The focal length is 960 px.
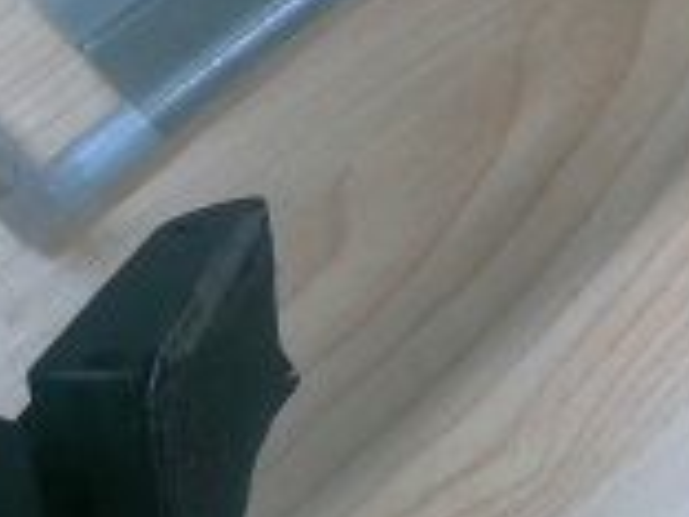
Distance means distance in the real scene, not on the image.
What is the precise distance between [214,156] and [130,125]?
0.018 meters

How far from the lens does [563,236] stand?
205 millimetres

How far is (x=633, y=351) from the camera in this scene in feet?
0.651

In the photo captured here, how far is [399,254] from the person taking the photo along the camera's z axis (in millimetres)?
207

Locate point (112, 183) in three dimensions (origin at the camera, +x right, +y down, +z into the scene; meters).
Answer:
(-0.048, -0.016, 0.214)

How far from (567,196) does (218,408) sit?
132mm

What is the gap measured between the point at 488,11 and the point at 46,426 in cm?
16.6

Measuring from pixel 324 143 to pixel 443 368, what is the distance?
56 mm

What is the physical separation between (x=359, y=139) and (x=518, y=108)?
0.118ft

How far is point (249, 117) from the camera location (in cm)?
21.6

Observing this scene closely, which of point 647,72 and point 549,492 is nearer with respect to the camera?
point 549,492

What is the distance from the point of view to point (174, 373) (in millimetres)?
81

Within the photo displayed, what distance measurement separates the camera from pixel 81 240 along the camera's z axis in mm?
212

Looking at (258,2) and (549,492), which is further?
(258,2)

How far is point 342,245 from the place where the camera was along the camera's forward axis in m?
0.208

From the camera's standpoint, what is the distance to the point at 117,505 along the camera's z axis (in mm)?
80

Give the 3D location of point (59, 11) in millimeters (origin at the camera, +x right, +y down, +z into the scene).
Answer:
(-61, -54, 223)

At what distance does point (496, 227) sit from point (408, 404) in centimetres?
4.3

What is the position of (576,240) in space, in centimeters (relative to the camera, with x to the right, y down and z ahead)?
(5.1, -0.4, 20.5)

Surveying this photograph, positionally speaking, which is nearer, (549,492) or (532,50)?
(549,492)

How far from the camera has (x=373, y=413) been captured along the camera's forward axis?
199 mm
